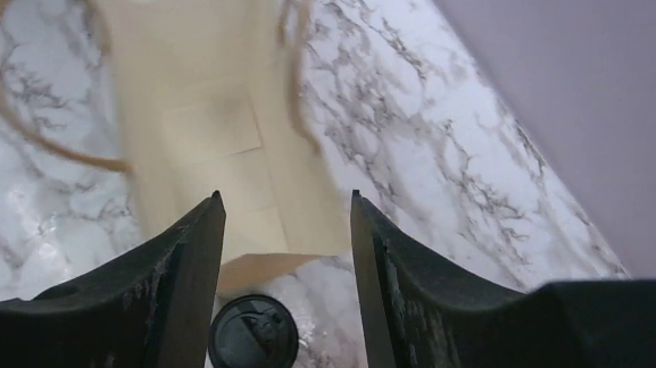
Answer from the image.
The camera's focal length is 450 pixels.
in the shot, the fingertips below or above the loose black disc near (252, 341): above
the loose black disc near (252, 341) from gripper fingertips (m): 0.36
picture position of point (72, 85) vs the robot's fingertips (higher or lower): higher
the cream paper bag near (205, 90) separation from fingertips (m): 0.36
